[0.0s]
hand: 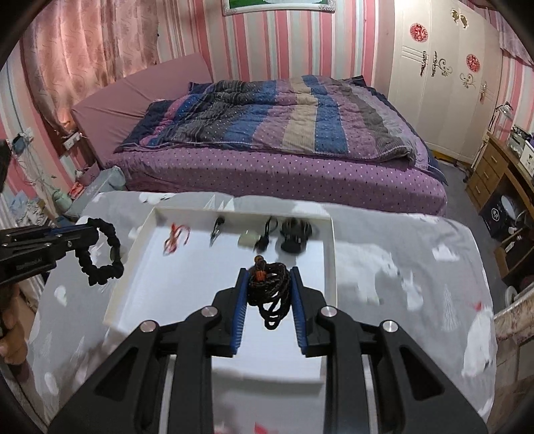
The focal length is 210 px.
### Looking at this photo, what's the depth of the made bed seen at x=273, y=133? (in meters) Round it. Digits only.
1.0

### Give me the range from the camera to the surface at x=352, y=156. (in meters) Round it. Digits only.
0.9

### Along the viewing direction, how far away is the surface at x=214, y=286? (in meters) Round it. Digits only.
0.3

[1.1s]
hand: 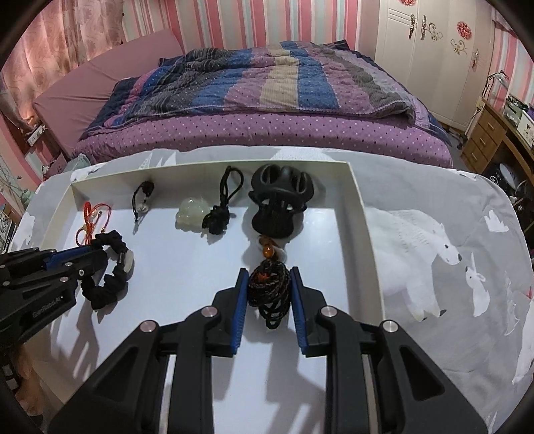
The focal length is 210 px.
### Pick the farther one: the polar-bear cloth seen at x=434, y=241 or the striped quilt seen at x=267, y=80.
striped quilt

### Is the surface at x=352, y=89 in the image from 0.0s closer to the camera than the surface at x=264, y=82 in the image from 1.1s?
no

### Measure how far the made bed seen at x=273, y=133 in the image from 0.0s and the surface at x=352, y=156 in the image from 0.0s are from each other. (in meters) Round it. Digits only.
0.4

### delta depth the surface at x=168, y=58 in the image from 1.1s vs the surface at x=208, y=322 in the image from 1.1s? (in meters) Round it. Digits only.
1.4

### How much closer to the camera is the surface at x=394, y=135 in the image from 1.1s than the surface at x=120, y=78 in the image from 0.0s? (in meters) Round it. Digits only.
0.4

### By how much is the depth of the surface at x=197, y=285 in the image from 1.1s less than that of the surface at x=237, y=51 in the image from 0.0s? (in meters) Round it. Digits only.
1.8

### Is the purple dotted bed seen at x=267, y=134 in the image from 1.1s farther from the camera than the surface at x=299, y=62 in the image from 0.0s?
no

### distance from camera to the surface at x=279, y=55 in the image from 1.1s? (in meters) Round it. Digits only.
1.2

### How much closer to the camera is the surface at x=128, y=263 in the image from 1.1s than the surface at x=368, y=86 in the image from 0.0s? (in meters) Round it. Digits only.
1.8

